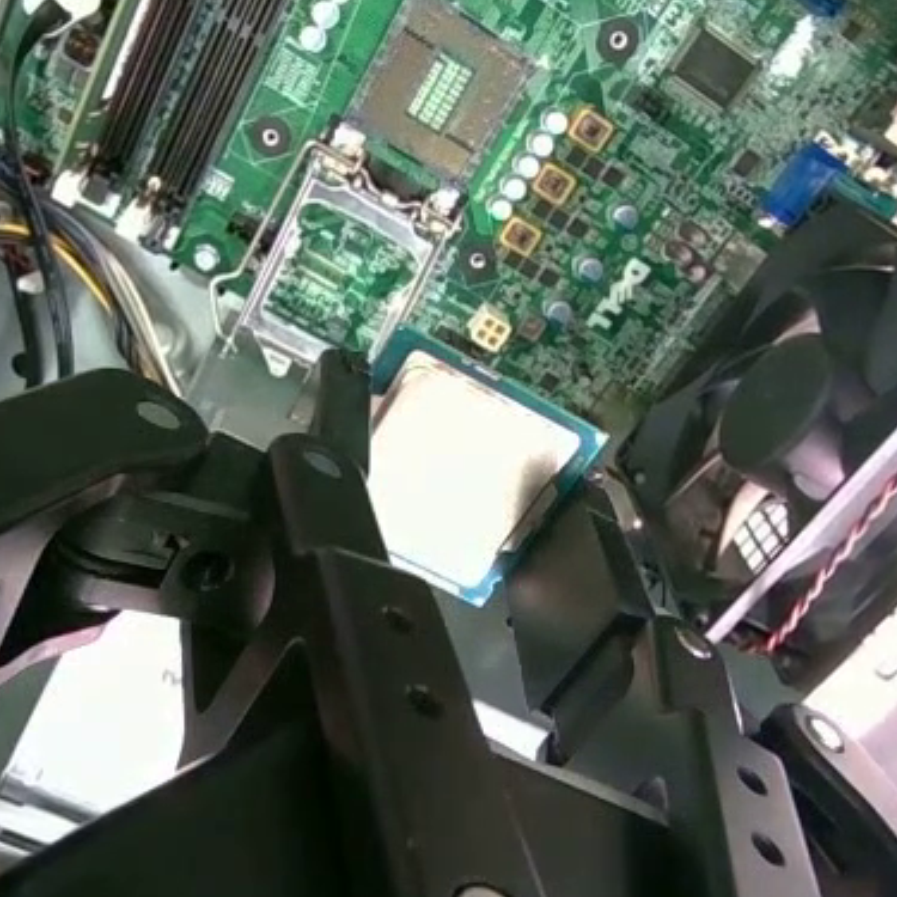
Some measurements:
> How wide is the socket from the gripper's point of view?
0.043 m.
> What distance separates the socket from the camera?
0.279 m.
